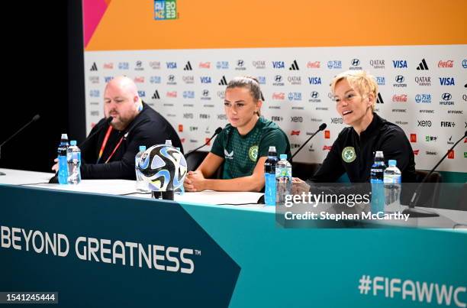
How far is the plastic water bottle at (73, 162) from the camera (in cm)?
871.1
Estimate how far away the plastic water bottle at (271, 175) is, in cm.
723.8
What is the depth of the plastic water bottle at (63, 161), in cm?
858.6
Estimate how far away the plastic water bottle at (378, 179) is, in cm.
638.7
